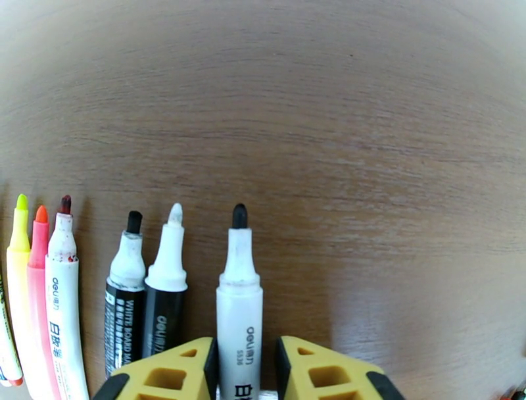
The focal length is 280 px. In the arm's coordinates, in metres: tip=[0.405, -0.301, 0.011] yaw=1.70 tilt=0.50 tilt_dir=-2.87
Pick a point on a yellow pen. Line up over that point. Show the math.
Yellow pen: pixel (19, 249)
Spot straight below the gripper: (257, 344)
Error right in the picture ≈ -0.108 m
Error up in the picture ≈ 0.029 m
Picture right, in the arm's axes = (cos(yaw), sin(yaw)) = (cos(1.70), sin(1.70)) = (-0.129, 0.992)
Picture up, in the arm's axes = (-sin(yaw), cos(yaw)) = (-0.992, -0.129)
Move = error right × picture right + error up × picture up = -0.108 × (-0.129, 0.992) + 0.029 × (-0.992, -0.129) = (-0.015, -0.111) m
Goal = tip + move = (0.405, -0.301) + (-0.015, -0.111) = (0.390, -0.412) m
Length of the move = √((-0.015)² + (-0.111)²) = 0.112 m
Lined up already (within 0.02 m)? 0.112 ≥ 0.02, so no
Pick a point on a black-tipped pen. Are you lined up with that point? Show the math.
Black-tipped pen: pixel (240, 214)
Spot straight below the gripper: (257, 344)
Error right in the picture ≈ -0.006 m
Error up in the picture ≈ 0.046 m
Picture right, in the arm's axes = (cos(yaw), sin(yaw)) = (cos(1.70), sin(1.70)) = (-0.129, 0.992)
Picture up, in the arm's axes = (-sin(yaw), cos(yaw)) = (-0.992, -0.129)
Move = error right × picture right + error up × picture up = -0.006 × (-0.129, 0.992) + 0.046 × (-0.992, -0.129) = (-0.045, -0.012) m
Goal = tip + move = (0.405, -0.301) + (-0.045, -0.012) = (0.360, -0.313) m
Length of the move = √((-0.045)² + (-0.012)²) = 0.047 m
Lined up (within 0.02 m)? 0.047 ≥ 0.02, so no
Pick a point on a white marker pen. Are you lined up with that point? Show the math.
White marker pen: pixel (240, 292)
Spot straight below the gripper: (257, 344)
Error right in the picture ≈ -0.005 m
Error up in the picture ≈ 0.023 m
Picture right, in the arm's axes = (cos(yaw), sin(yaw)) = (cos(1.70), sin(1.70)) = (-0.129, 0.992)
Picture up, in the arm's axes = (-sin(yaw), cos(yaw)) = (-0.992, -0.129)
Move = error right × picture right + error up × picture up = -0.005 × (-0.129, 0.992) + 0.023 × (-0.992, -0.129) = (-0.022, -0.008) m
Goal = tip + move = (0.405, -0.301) + (-0.022, -0.008) = (0.383, -0.309) m
Length of the move = √((-0.022)² + (-0.008)²) = 0.023 m
Lined up (within 0.02 m)? 0.023 ≥ 0.02, so no
